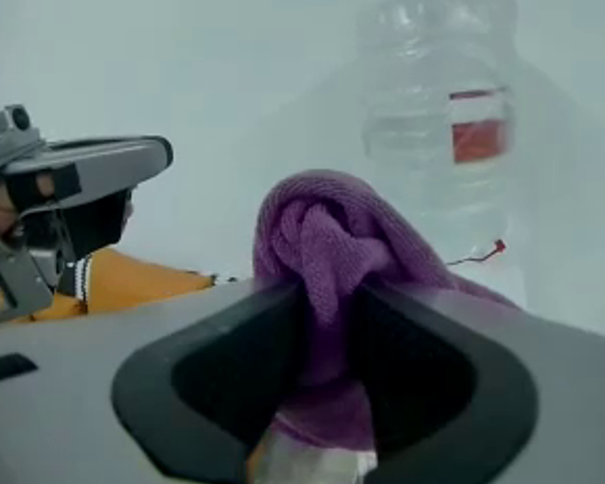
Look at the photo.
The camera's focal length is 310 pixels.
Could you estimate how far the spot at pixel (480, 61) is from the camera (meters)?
0.339 meters

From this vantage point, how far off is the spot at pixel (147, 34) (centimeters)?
79.5 centimeters

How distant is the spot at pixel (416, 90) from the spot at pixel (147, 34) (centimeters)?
88.2 centimeters

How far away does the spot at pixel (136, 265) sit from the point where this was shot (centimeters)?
104.4 centimeters

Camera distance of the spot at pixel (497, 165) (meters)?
0.415 meters

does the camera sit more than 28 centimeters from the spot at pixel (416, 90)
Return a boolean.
true

